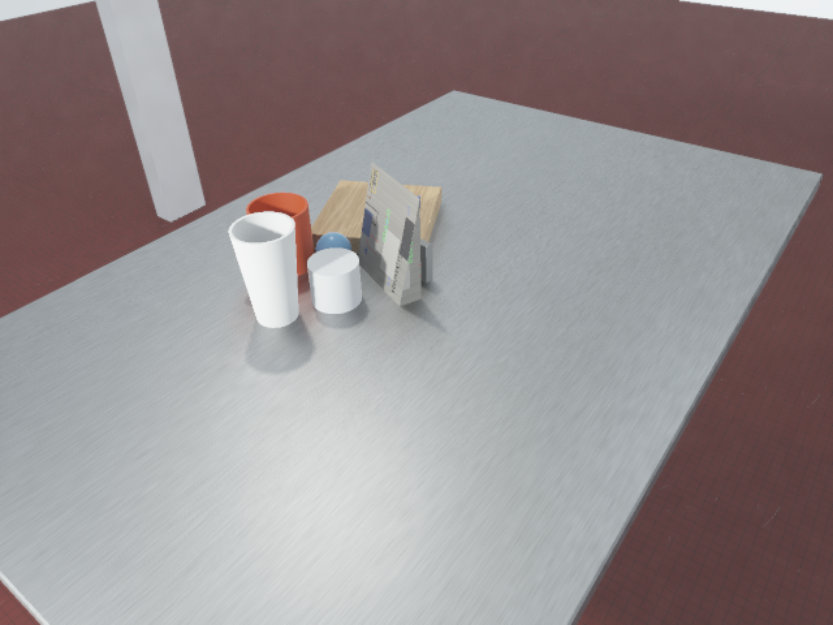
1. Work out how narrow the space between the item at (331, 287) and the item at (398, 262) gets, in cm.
~2.5 centimetres
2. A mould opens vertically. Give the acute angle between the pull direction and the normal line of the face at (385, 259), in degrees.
~77°
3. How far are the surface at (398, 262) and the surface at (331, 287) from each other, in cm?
~7.9 centimetres
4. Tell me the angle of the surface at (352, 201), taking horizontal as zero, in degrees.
~0°
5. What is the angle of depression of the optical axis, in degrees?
~37°
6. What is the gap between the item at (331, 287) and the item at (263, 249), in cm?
~1.3 centimetres
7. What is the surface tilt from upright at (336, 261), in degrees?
~90°
